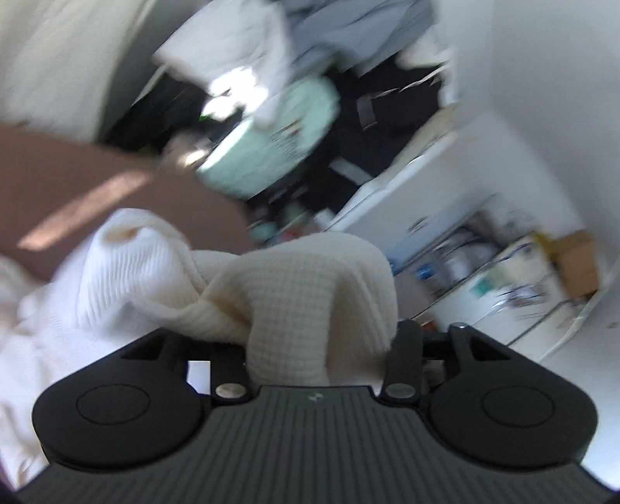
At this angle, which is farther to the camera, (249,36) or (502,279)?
(502,279)

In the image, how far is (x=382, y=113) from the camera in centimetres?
124.2

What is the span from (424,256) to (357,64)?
6.908ft

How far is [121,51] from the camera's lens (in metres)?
0.581

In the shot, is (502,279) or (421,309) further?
(421,309)

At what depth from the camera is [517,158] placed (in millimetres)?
2471

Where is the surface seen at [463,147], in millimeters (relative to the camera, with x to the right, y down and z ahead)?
(1669, -1067, 2805)

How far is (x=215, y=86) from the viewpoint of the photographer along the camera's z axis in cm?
74.5

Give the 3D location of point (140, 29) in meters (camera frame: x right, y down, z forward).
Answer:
(-0.536, -0.662, 0.592)

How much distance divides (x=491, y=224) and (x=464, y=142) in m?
1.006

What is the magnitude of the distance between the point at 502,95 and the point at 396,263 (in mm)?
2155

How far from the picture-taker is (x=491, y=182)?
2.567m

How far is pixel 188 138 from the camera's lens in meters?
1.022

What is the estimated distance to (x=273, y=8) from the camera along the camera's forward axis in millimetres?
804

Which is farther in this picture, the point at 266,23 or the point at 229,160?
the point at 229,160

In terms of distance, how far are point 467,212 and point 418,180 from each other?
2.150ft

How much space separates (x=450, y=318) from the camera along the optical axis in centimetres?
246.0

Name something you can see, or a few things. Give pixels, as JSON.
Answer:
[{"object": "cream waffle-knit garment", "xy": [295, 295]}]
